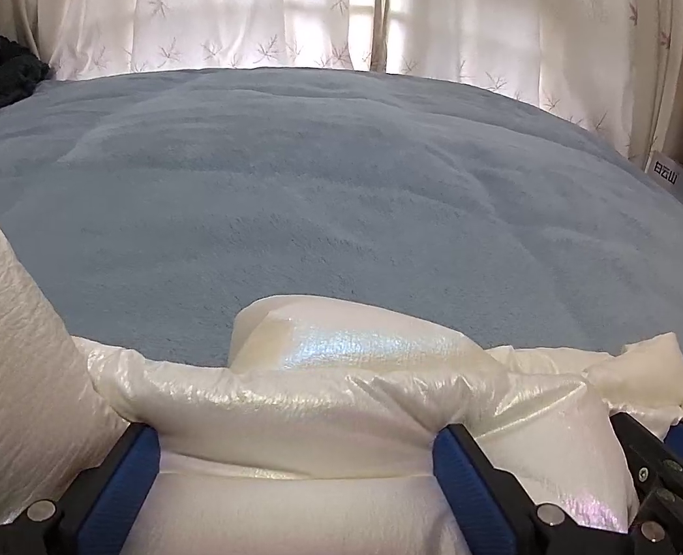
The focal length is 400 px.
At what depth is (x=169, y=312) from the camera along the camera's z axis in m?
0.19

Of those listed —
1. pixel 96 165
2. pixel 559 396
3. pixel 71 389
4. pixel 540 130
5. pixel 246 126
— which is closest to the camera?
pixel 71 389

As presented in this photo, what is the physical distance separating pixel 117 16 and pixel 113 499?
1.24 meters

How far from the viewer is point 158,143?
0.39 m

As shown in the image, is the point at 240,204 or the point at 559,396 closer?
the point at 559,396

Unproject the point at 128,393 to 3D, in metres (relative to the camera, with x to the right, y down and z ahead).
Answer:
(-0.062, 0.033, 0.103)

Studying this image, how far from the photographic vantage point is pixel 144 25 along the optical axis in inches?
34.34

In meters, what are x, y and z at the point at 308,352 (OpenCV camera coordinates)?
(-0.010, 0.023, 0.123)

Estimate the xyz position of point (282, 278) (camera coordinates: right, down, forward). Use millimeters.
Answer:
(-33, 0, 226)

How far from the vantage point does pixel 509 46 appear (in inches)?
35.32

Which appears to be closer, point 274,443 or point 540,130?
point 274,443

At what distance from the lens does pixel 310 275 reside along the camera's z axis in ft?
0.76

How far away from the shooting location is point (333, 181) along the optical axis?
0.33 meters

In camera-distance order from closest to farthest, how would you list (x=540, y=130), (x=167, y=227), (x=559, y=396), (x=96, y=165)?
(x=559, y=396) < (x=167, y=227) < (x=96, y=165) < (x=540, y=130)

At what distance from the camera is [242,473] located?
4.06 inches

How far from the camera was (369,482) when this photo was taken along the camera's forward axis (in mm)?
103

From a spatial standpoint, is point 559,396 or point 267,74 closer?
point 559,396

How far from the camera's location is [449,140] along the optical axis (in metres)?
0.47

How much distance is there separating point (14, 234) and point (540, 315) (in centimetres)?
38.1

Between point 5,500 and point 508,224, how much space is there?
0.35m

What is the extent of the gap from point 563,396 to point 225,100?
0.57 meters

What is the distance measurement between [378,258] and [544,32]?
3.432 feet

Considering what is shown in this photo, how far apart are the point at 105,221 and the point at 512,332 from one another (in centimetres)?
28.2
